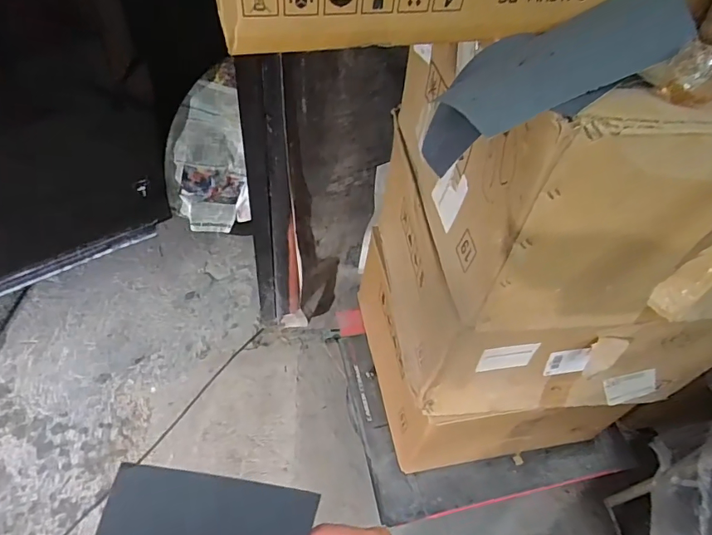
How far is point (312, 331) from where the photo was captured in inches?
65.30

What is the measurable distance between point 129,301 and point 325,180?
1.021 metres

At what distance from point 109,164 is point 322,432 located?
106.8 centimetres

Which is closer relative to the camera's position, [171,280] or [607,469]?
[607,469]

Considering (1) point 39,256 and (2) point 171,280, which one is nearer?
(1) point 39,256

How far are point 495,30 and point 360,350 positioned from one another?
0.968m

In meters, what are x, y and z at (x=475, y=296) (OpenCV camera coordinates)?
(0.168, 0.040, 0.643)

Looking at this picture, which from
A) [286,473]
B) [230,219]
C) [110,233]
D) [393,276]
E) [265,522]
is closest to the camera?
[265,522]

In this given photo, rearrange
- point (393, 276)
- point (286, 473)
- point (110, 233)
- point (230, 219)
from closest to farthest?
point (393, 276) → point (286, 473) → point (110, 233) → point (230, 219)

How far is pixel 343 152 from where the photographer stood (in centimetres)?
111.5

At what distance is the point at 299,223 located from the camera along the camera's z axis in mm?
1189

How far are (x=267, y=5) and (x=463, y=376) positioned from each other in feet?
2.220

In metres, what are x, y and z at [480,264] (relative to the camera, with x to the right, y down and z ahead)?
(0.170, -0.004, 0.631)

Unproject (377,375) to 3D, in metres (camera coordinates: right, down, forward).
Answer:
(0.059, 0.300, 1.273)

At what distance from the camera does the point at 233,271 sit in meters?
1.872

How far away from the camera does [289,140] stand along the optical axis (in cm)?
102.0

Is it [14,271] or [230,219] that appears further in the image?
[230,219]

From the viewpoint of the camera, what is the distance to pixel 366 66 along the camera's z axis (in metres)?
0.970

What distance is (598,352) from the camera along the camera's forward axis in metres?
0.758

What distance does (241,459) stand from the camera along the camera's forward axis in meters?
1.385

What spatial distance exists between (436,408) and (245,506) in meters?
0.640

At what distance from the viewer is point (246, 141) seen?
1.063 metres

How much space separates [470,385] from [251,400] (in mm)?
901
